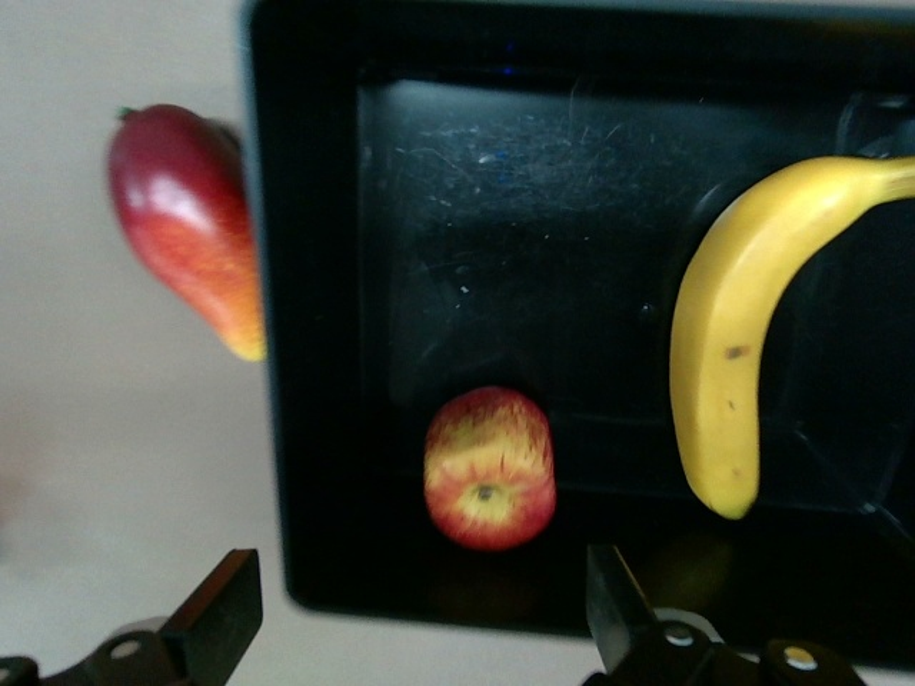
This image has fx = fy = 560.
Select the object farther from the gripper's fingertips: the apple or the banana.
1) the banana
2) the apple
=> 1
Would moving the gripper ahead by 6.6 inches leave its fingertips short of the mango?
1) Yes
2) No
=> 2
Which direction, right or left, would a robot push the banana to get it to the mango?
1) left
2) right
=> 1
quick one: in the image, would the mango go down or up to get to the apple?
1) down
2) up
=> 1
